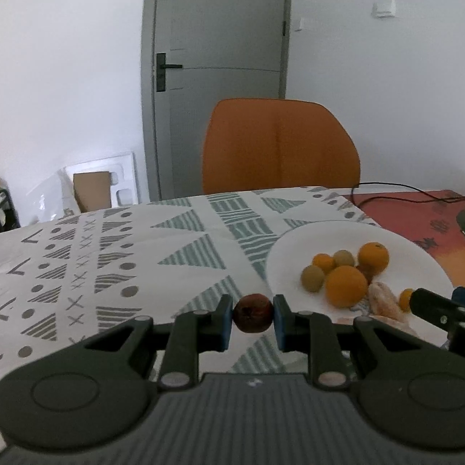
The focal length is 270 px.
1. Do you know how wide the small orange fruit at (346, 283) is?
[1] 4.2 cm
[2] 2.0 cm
[1] 4.2 cm
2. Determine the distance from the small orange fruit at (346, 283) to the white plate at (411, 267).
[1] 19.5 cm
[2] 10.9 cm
[2] 10.9 cm
